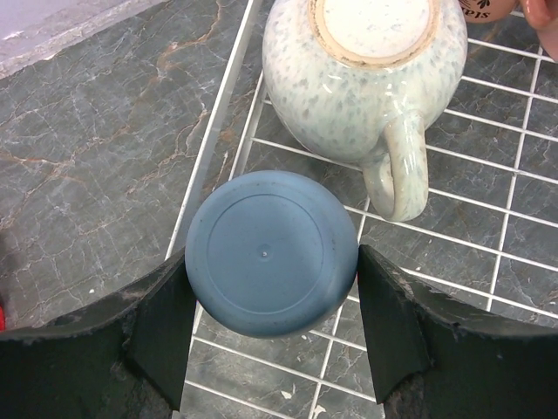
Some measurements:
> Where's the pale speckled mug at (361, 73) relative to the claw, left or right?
right
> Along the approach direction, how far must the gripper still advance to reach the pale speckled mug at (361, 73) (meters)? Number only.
0.045
